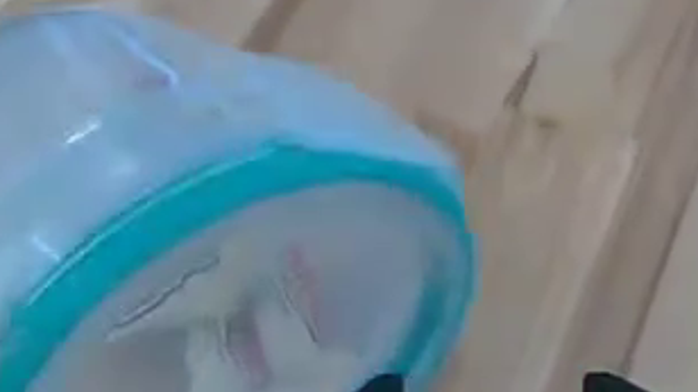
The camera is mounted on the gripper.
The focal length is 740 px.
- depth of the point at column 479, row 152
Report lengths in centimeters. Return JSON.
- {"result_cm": 22.5}
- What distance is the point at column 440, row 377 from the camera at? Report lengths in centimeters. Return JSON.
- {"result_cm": 19.6}
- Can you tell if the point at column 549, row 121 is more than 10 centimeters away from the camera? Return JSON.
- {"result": true}
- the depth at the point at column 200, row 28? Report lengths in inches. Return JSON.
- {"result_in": 10.3}
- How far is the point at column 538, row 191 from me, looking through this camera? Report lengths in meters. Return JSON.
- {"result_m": 0.216}
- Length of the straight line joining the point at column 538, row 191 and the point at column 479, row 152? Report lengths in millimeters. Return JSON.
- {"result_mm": 22}
